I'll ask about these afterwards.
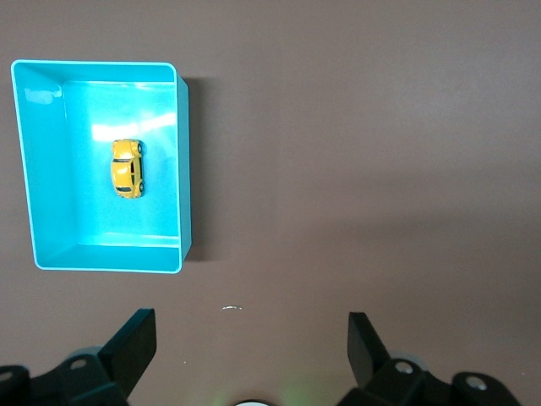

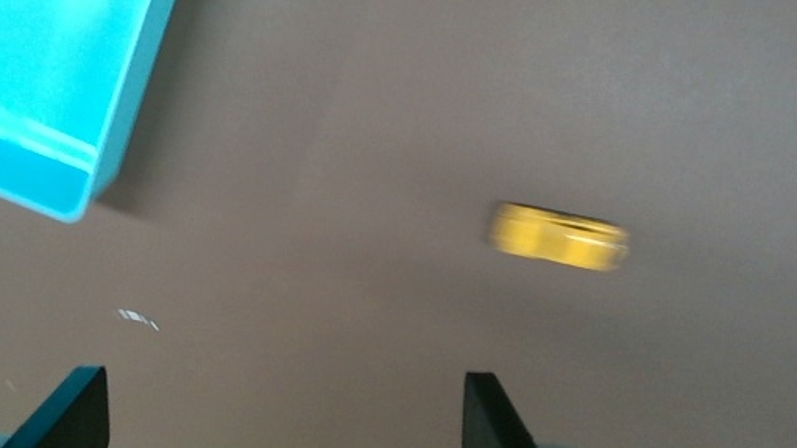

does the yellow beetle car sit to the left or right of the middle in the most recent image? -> right
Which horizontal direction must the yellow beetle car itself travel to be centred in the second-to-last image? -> right
